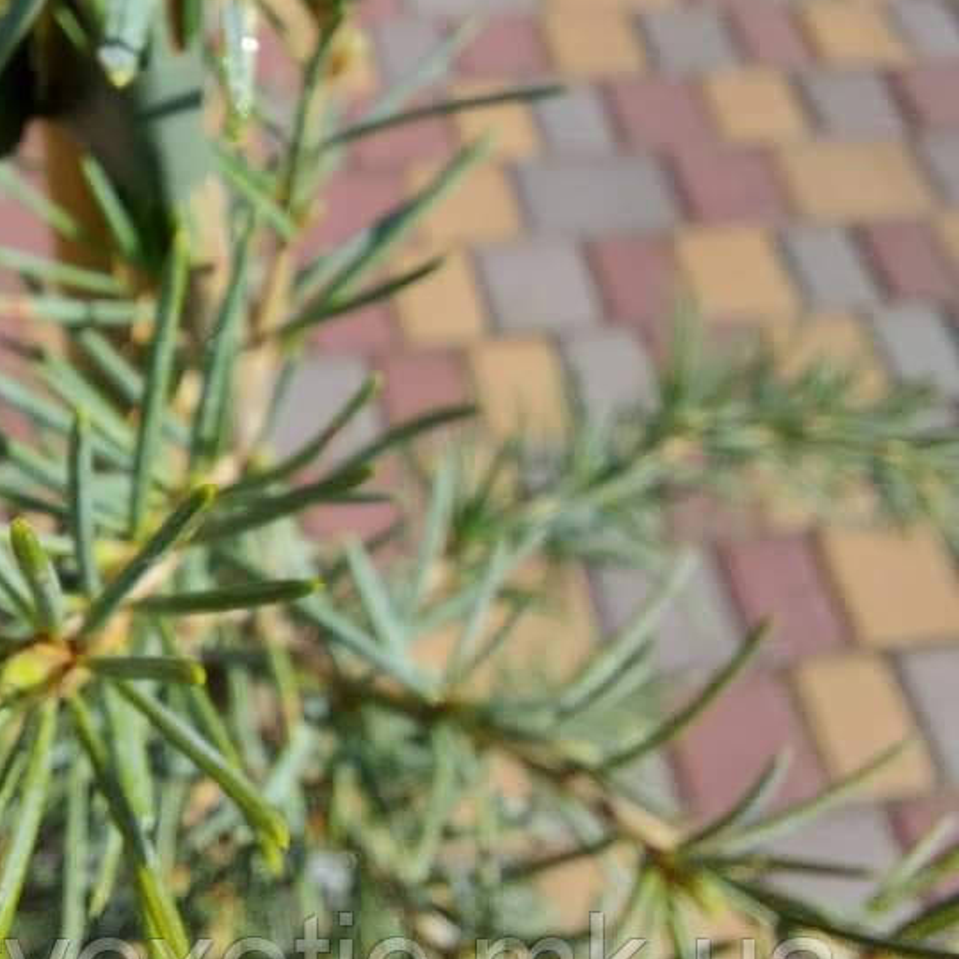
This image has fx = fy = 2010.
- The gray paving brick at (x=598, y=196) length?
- About 0.15 m
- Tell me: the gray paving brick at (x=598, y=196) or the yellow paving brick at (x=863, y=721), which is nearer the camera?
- The yellow paving brick
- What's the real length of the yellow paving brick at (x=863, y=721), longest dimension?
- About 0.14 m
